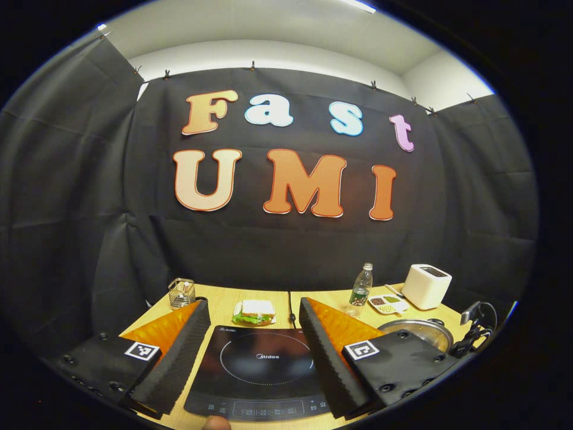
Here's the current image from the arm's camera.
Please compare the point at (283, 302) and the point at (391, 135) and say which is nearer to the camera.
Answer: The point at (283, 302)
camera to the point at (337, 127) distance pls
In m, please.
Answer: 0.784 meters
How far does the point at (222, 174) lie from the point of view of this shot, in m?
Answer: 0.708 meters
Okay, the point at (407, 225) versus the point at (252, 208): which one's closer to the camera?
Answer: The point at (252, 208)
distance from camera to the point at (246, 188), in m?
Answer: 0.724 meters
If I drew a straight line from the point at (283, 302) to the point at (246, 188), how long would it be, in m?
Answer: 0.510 meters
